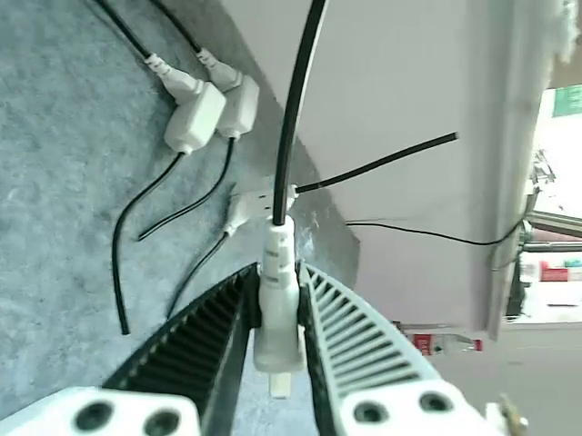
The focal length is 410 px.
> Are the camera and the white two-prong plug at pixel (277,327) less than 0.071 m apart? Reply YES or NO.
NO.
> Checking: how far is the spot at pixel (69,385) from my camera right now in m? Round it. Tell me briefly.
0.20 m from the camera.
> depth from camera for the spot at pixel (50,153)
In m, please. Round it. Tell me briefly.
Around 0.21 m.
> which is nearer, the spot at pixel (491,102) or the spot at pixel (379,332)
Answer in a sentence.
The spot at pixel (379,332) is closer.
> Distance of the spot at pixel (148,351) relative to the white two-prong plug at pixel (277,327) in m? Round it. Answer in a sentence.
It comes to 0.04 m.
